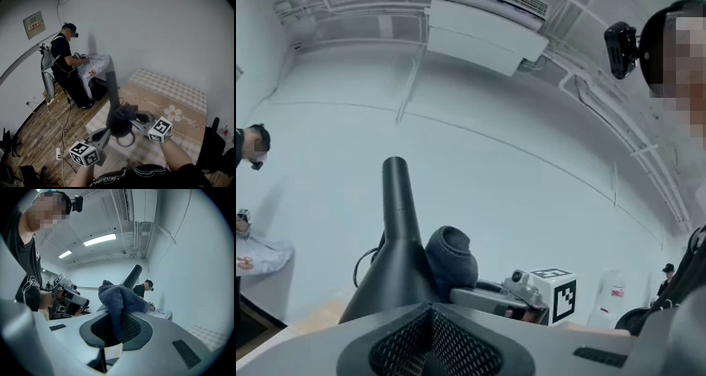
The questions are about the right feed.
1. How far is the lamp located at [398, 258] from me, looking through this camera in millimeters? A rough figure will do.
about 131 millimetres
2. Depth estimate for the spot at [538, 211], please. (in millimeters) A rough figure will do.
about 1434 millimetres
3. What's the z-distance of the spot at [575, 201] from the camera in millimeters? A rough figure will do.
about 1634 millimetres
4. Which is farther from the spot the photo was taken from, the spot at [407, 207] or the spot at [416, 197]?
the spot at [416, 197]
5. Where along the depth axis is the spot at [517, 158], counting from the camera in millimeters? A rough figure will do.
about 1524 millimetres
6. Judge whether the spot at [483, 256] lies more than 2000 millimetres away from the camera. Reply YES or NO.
NO
